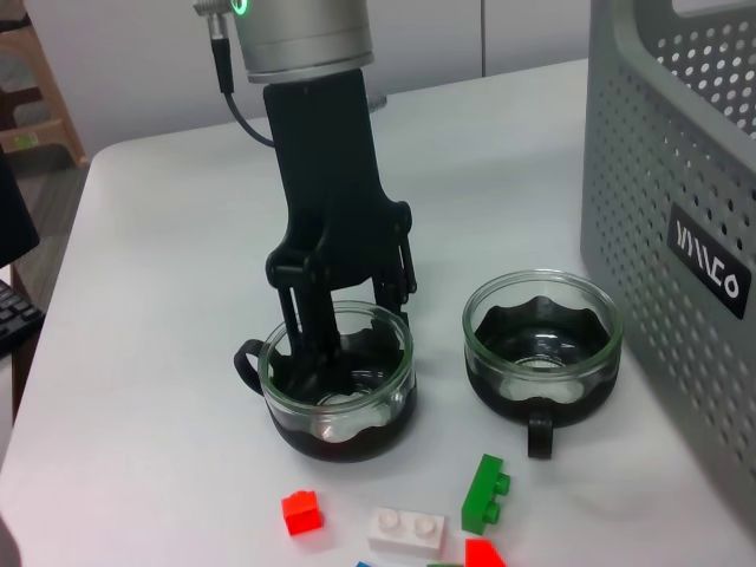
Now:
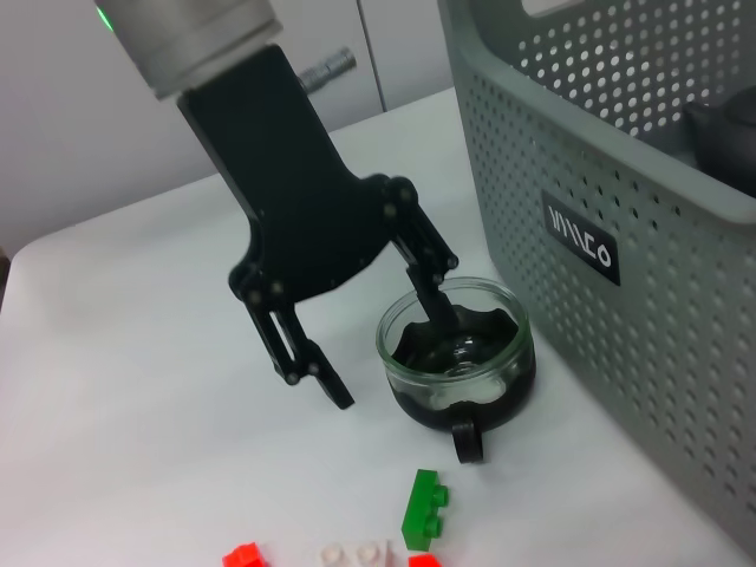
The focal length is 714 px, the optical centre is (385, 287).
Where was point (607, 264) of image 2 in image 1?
[733, 294]
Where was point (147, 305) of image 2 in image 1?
[226, 233]
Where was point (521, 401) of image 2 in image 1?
[596, 406]
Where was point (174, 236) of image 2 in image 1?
[258, 168]
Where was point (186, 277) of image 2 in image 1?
[267, 211]
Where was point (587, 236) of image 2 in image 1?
[717, 262]
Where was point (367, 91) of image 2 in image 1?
[472, 51]
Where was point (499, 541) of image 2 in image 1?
[555, 541]
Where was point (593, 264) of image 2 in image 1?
[715, 290]
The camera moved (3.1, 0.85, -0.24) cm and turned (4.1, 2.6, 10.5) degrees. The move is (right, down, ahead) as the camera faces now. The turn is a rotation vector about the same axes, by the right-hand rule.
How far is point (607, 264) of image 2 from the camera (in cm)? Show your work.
Match in image 1: (733, 294)
Lens distortion: small
Corrected for the turn = (733, 294) rotated by (-4.1, -2.6, -10.5) degrees = (694, 285)
Disparity in x = 694 − 607 = 87 px
Pixels from centre = 694 − 385 = 309 px
Depth = (focal length × move right − pixels from centre × move ahead) ÷ disparity = (714 × 3.1 − 309 × (-0.24)) ÷ 87 = (2213.4 − (-74.16)) ÷ 87 = 2287.56 ÷ 87 = 26.3 cm
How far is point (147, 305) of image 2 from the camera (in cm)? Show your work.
Match in image 1: (226, 233)
Lens distortion: small
Corrected for the turn = (226, 233) rotated by (-4.1, -2.6, -10.5) degrees = (189, 317)
Disparity in x = 189 − 147 = 42 px
Pixels from centre = 189 − 385 = -196 px
Depth = (focal length × move right − pixels from centre × move ahead) ÷ disparity = (714 × 3.1 − (-196) × (-0.24)) ÷ 42 = (2213.4 − 47.04) ÷ 42 = 2166.36 ÷ 42 = 51.6 cm
